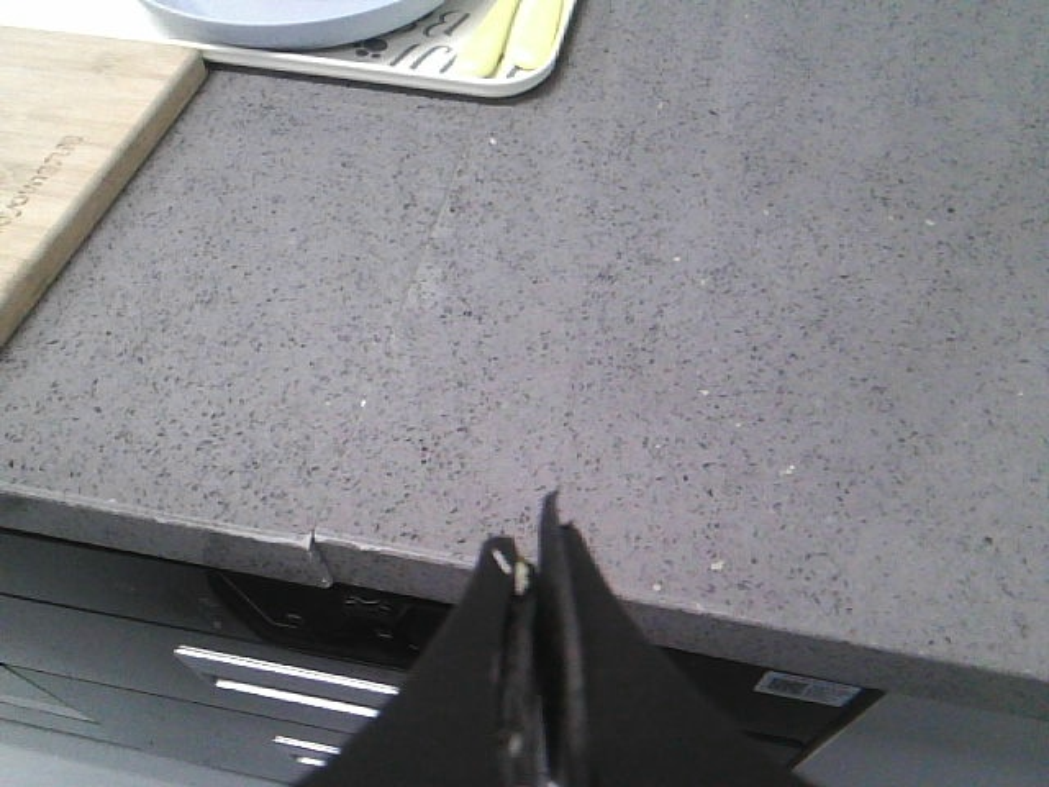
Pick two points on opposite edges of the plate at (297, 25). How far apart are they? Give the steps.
Real size ≈ 13.2 cm
Edge pixels: (164, 24), (407, 24)
Size in the image = 407 - 164 = 243 px
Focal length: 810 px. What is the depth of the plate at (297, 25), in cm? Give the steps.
Distance = focal length · real size / size in the image = 810 · 13.2 / 243 = 44.0 cm
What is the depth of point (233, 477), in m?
0.30
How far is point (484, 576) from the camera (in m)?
0.10
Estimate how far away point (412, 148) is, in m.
0.41
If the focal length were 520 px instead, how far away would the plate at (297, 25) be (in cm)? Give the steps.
Distance = focal length · real size / size in the image = 520 · 13.2 / 243 = 28.2 cm
